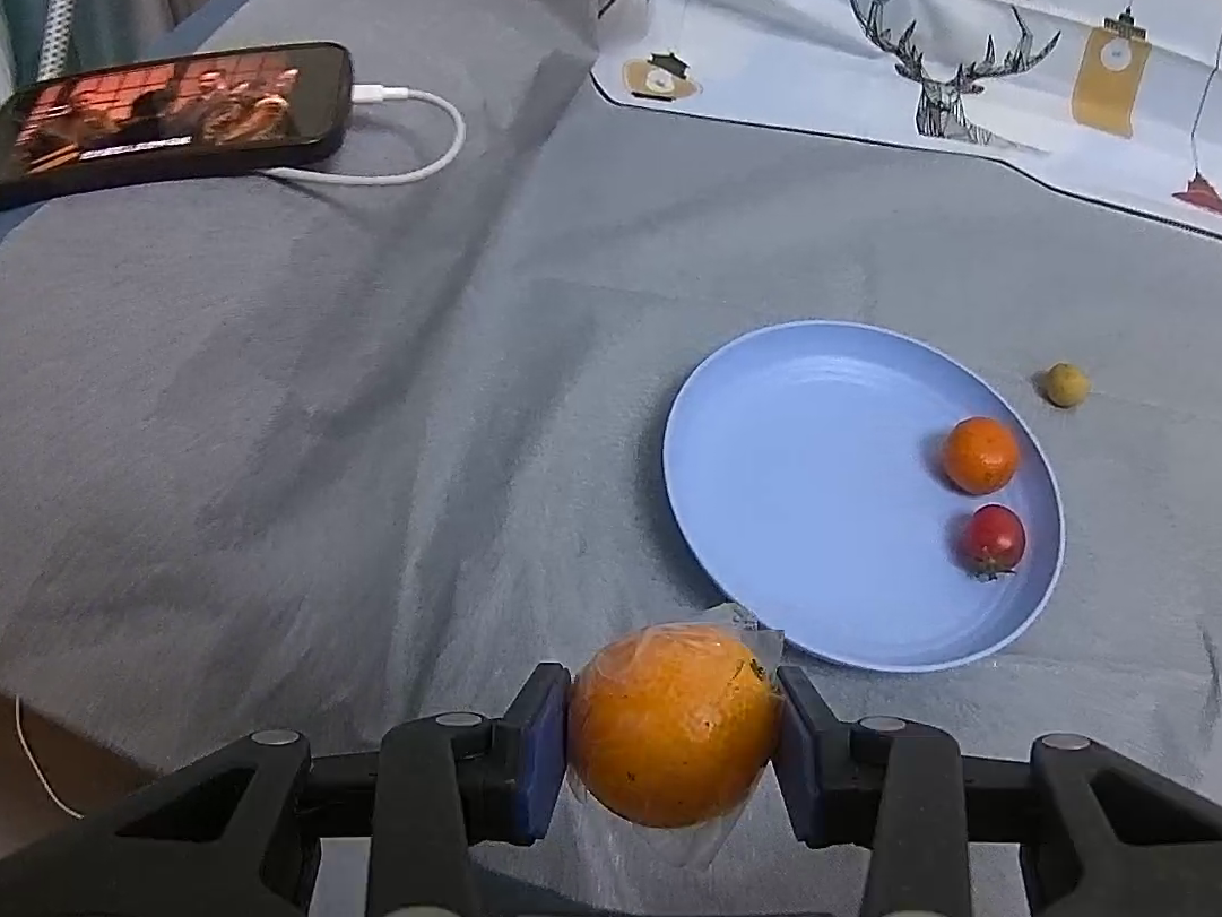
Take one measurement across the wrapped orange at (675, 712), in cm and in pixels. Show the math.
Actual size ≈ 3.3 cm
Edge pixels: (675, 623), (675, 829)
Size in the image = 829 - 623 = 206 px
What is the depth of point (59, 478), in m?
0.194
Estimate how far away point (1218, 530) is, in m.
0.415
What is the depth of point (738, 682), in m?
0.127
